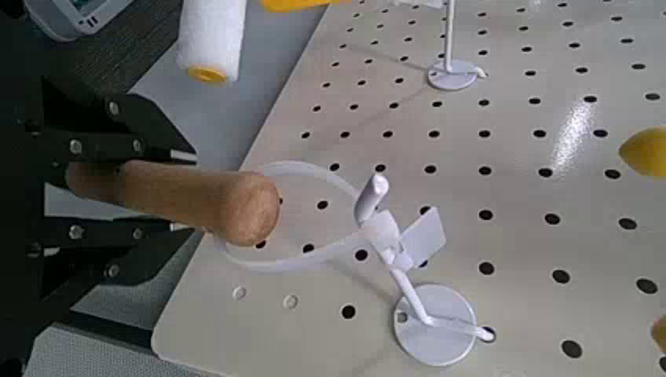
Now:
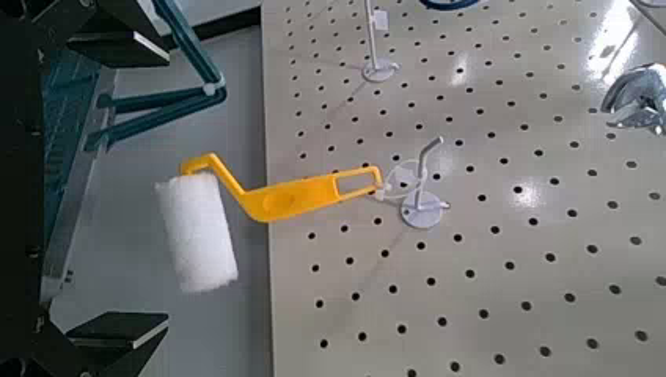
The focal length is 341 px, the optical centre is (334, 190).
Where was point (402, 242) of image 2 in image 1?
[418, 99]
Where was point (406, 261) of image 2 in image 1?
[413, 114]
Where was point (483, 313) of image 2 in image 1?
[484, 171]
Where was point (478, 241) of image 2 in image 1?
[508, 107]
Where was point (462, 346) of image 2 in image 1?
[444, 195]
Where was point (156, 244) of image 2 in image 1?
[194, 94]
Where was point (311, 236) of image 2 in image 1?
[326, 85]
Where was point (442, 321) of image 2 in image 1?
[430, 170]
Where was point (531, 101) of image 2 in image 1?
out of view
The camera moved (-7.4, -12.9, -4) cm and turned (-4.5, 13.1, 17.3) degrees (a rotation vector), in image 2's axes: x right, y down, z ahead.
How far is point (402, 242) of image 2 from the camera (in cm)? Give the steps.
In image 1: (418, 99)
Lens distortion: small
Corrected for the turn = (418, 99) rotated by (4.5, -13.1, -17.3) degrees = (306, 63)
Parallax in y = 63 - 242 = -179 px
Pixels from centre = 63 - 190 = -127 px
Depth = (focal length × move down - pixels from centre × move ahead) / parallax = (341 × (-12.9) - (-127) × (-4)) / (-179) = (-4398.9 - 508) / (-179) = -4906.9 / (-179) = 27.4 cm
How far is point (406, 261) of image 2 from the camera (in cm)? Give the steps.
In image 1: (413, 114)
Lens distortion: small
Corrected for the turn = (413, 114) rotated by (4.5, -13.1, -17.3) degrees = (306, 79)
Parallax in y = 79 - 261 = -182 px
Pixels from centre = 79 - 190 = -111 px
Depth = (focal length × move down - pixels from centre × move ahead) / parallax = (341 × (-12.9) - (-111) × (-4)) / (-182) = (-4398.9 - 444) / (-182) = -4842.9 / (-182) = 26.6 cm
